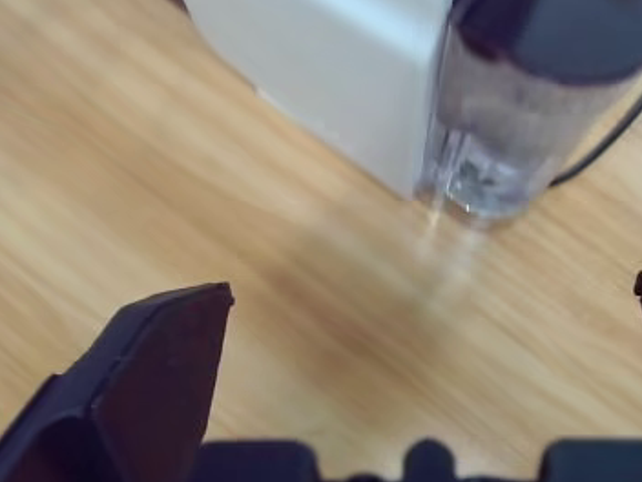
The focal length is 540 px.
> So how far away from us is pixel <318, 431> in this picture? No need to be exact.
316 millimeters.
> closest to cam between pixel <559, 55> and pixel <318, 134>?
Pixel <559, 55>.
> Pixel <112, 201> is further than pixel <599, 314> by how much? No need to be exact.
54 millimeters.
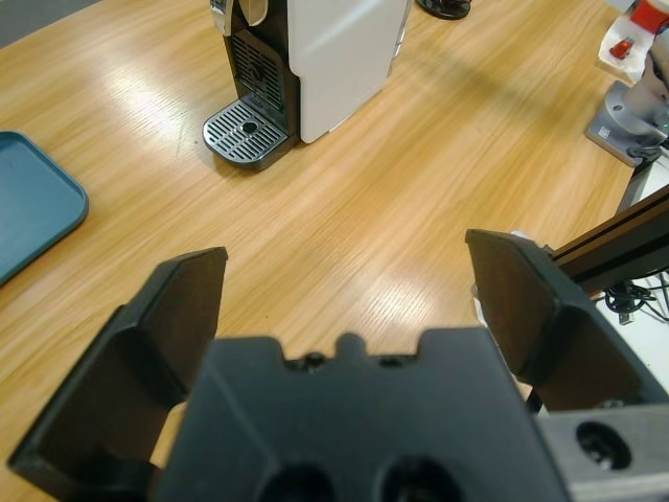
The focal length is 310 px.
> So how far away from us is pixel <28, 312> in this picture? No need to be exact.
286 millimeters.
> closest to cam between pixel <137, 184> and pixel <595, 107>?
Pixel <137, 184>.
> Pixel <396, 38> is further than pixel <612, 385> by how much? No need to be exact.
332 millimeters.
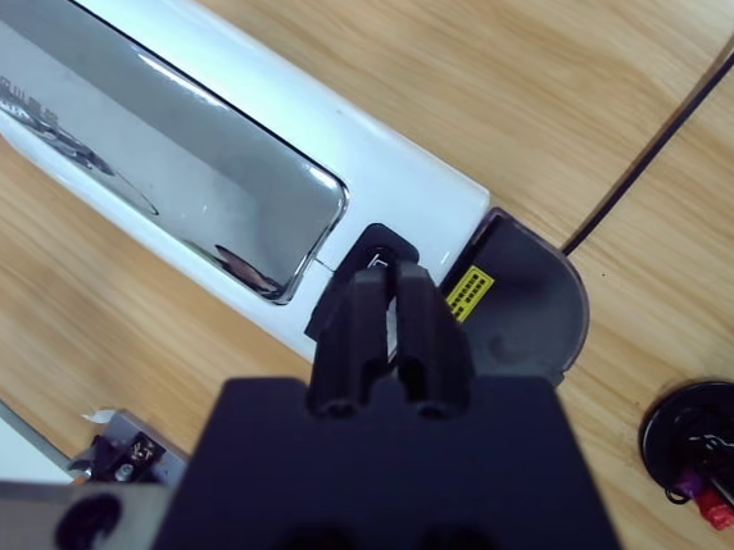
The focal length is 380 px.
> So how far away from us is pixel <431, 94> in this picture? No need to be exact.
323 millimeters.
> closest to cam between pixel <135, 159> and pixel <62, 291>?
Pixel <135, 159>.
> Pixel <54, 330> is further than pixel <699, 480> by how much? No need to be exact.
164 millimeters.
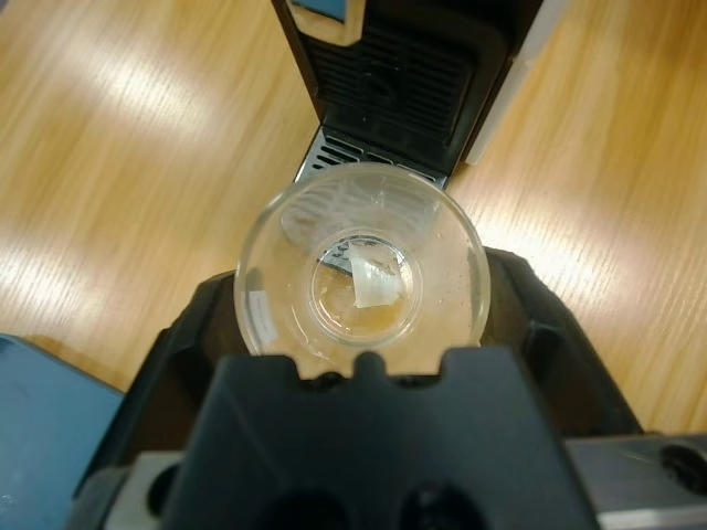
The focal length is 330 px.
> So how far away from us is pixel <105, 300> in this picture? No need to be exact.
220 millimeters.
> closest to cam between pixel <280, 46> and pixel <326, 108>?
Pixel <326, 108>.
